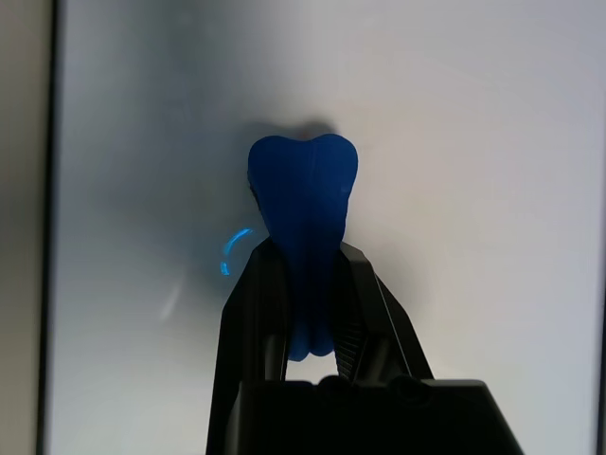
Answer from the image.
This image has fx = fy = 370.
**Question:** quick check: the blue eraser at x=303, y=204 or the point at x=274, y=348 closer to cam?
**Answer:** The point at x=274, y=348

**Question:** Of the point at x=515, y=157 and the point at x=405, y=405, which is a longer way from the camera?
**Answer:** The point at x=515, y=157

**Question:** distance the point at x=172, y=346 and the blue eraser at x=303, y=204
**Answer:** 8.8 centimeters

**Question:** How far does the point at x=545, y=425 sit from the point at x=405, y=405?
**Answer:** 19.0 centimeters

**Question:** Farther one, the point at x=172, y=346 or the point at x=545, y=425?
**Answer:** The point at x=545, y=425

